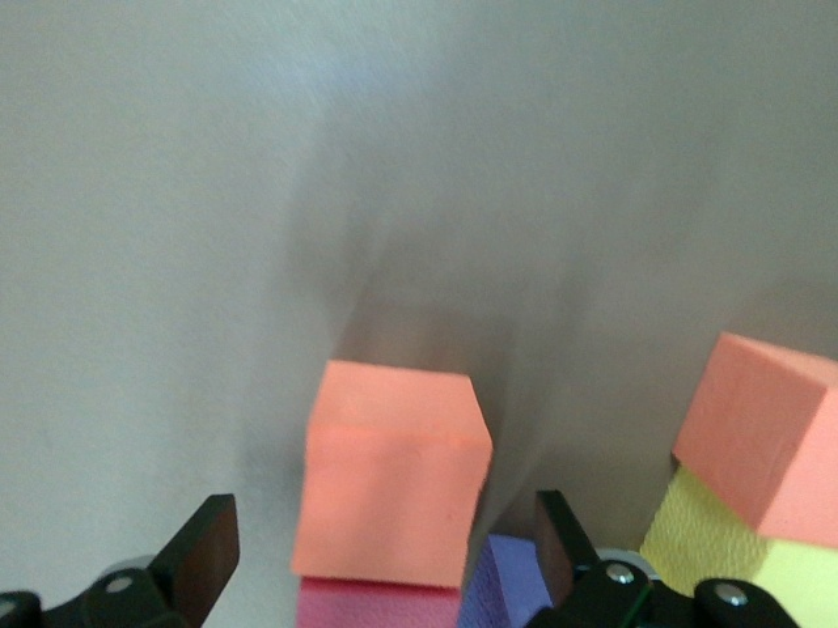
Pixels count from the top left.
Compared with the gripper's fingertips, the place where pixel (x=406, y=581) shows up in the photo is lower.
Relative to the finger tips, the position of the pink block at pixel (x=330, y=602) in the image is lower.
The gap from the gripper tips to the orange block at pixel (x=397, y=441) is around 2.1 cm.
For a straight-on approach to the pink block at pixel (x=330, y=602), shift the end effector 2.1 cm left and 4.1 cm down.
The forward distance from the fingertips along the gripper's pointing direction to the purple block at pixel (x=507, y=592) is 4.5 cm.
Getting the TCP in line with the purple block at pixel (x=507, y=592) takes 4.8 cm right and 6.5 cm down.
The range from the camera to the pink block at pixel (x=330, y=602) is 17.5 cm.
